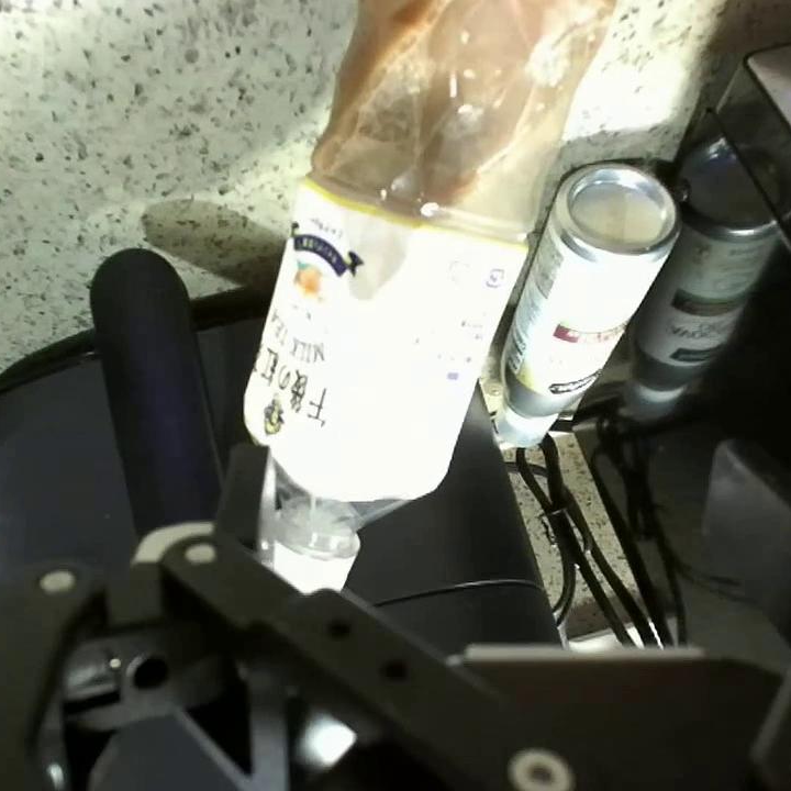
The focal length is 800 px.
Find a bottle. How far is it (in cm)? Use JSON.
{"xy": [465, 67], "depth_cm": 20.8}
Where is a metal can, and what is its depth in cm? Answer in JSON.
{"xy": [611, 226], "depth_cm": 33.6}
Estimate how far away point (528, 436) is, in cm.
50.5
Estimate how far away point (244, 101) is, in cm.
27.3
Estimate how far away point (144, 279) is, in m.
0.273
